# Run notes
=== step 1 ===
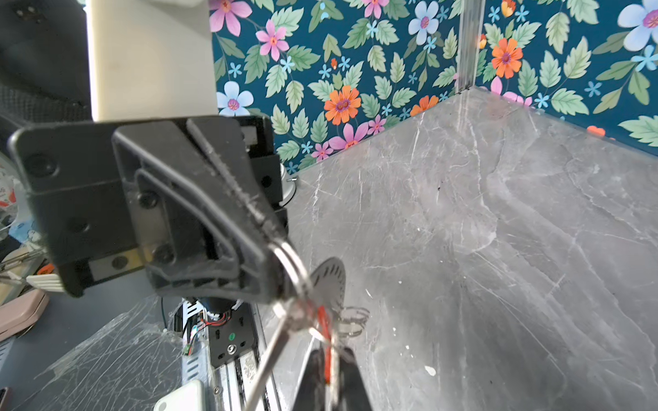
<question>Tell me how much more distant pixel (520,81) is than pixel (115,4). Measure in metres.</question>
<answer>The front-to-back separation from pixel (115,4) back to pixel (520,81) is 0.58 m.</answer>
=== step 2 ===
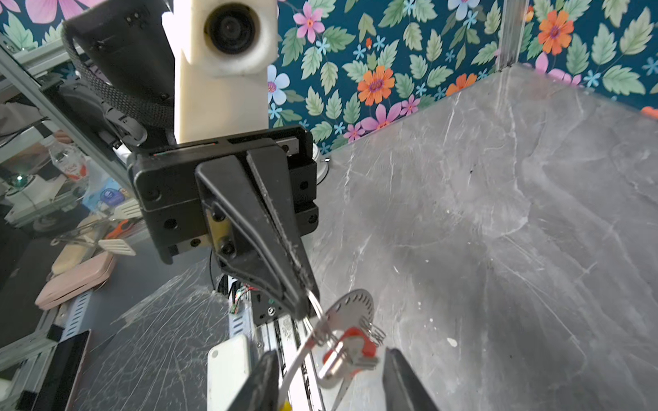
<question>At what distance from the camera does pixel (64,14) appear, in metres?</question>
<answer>The distance between the lens and pixel (64,14) is 0.47 m.</answer>
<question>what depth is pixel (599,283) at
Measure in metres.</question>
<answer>Along the camera's viewing axis, pixel (599,283) is 0.36 m out.</answer>
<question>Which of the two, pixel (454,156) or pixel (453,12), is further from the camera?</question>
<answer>Between pixel (454,156) and pixel (453,12), the greater distance from the camera belongs to pixel (453,12).</answer>
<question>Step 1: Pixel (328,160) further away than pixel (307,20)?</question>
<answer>Yep</answer>
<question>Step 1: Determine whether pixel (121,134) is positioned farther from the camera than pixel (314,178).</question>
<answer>Nope</answer>
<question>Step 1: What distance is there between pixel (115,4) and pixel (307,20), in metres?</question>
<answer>Pixel (115,4) and pixel (307,20) sit about 0.58 m from each other.</answer>
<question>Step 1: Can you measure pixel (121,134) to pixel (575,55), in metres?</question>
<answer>Pixel (121,134) and pixel (575,55) are 0.76 m apart.</answer>
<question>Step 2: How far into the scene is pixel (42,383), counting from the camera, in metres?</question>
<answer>In camera coordinates, pixel (42,383) has a depth of 0.50 m.</answer>
